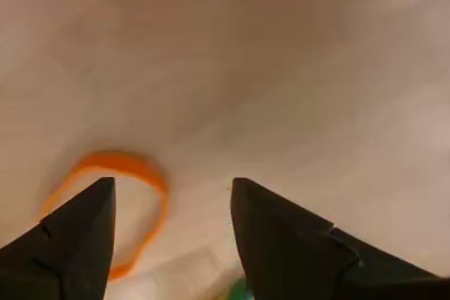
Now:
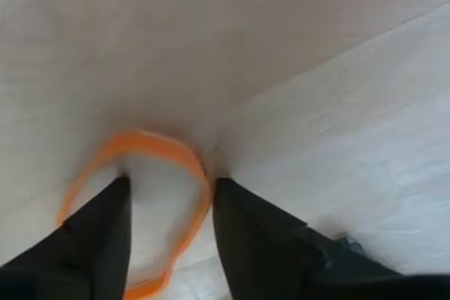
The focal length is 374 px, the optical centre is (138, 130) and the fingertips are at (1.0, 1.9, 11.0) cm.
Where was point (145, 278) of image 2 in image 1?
[121, 264]
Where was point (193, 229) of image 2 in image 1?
[155, 231]
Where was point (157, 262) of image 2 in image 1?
[127, 251]
